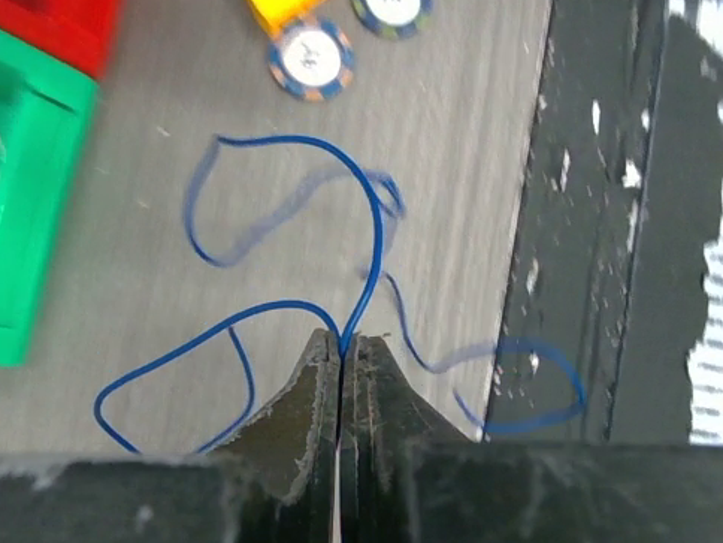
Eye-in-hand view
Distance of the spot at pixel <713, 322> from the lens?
32.4 centimetres.

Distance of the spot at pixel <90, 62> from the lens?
26.0 centimetres.

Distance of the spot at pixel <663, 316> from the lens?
32.0 centimetres.

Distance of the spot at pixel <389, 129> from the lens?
31.2 centimetres.

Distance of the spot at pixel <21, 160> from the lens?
24.7 centimetres.

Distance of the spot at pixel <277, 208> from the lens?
30.2 centimetres.

